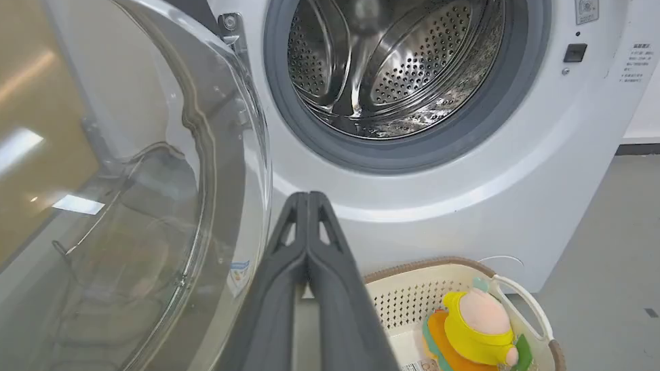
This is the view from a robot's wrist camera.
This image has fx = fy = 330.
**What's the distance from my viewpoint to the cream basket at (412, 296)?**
59.3 cm

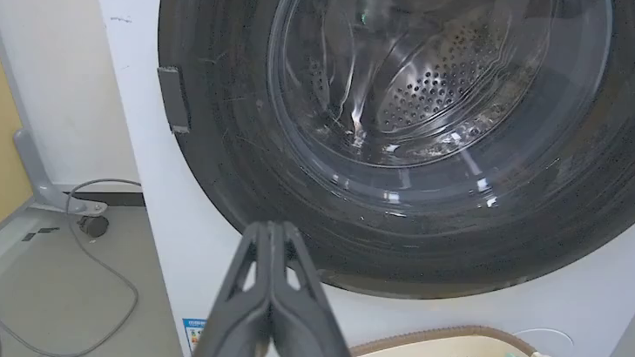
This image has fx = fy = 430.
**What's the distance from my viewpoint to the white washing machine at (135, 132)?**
43.7 cm

